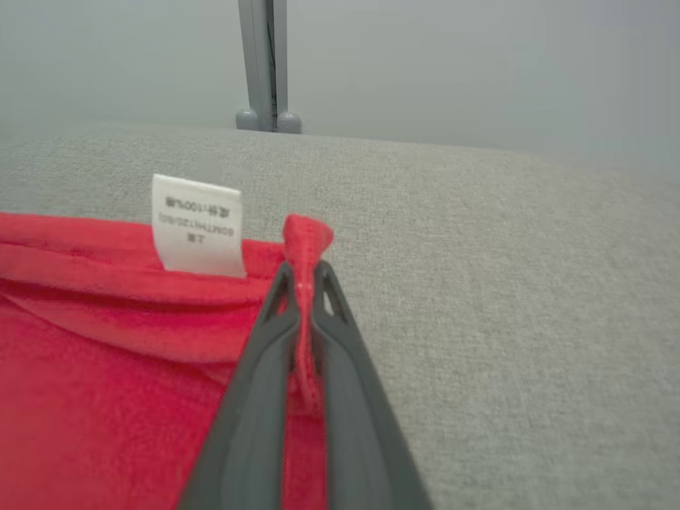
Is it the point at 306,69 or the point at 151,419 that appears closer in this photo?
the point at 151,419

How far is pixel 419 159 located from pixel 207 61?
15.90 inches

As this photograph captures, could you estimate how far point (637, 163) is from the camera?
57.8cm

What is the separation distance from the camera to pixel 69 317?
0.14 m

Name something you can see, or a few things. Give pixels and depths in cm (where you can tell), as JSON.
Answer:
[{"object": "jersey", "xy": [70, 341], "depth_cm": 13.5}, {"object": "label", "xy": [199, 227]}]

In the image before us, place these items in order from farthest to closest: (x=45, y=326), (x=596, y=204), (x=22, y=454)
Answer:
(x=596, y=204) → (x=45, y=326) → (x=22, y=454)

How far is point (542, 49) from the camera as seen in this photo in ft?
1.54

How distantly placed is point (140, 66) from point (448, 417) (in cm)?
62.6

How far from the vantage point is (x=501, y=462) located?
0.431ft

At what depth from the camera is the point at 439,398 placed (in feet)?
0.47

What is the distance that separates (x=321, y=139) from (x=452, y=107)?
1.095ft

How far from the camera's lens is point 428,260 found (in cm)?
19.5

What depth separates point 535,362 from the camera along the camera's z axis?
0.16 m

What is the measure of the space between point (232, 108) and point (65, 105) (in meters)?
0.31

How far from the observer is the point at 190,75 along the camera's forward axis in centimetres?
51.4

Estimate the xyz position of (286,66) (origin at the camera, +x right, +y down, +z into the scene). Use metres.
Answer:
(-0.081, -0.283, 0.504)

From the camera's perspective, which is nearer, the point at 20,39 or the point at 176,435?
the point at 176,435

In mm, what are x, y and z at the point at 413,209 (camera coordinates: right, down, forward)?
(46, -30, 226)
